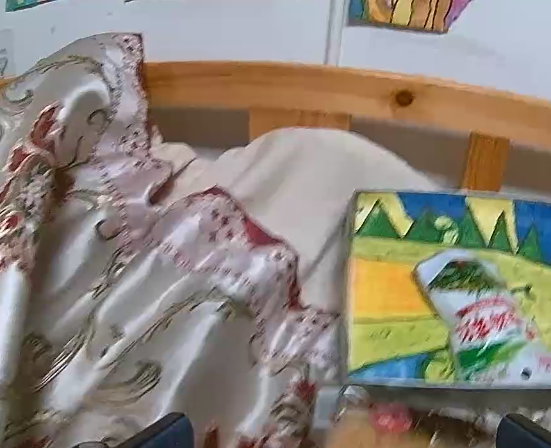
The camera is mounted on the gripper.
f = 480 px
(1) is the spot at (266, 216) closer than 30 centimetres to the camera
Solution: No.
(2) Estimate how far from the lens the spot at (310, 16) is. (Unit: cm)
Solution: Approximately 57.1 centimetres.
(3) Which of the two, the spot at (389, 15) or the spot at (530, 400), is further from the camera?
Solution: The spot at (389, 15).
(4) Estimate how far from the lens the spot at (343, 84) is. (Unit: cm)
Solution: Approximately 52.8 centimetres.
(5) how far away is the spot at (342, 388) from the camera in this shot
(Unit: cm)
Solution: Approximately 28.1 centimetres.
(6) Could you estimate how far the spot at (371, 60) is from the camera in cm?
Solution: Approximately 57.3 centimetres.
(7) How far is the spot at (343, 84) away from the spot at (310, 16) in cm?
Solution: Approximately 12.0 centimetres.
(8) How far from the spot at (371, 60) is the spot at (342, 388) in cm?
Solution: Approximately 43.5 centimetres.
